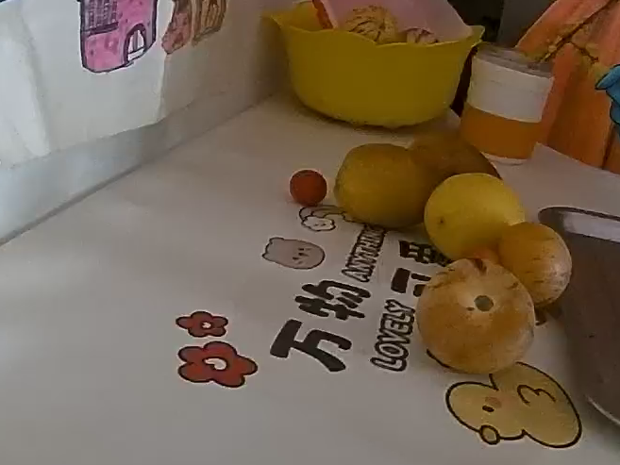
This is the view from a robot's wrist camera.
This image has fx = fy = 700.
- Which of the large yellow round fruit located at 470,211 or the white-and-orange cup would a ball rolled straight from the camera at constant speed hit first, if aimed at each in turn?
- the large yellow round fruit
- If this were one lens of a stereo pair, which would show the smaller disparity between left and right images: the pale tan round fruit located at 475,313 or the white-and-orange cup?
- the white-and-orange cup
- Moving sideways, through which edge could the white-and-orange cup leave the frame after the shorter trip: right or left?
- right
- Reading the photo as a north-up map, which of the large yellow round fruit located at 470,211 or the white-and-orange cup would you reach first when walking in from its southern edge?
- the large yellow round fruit
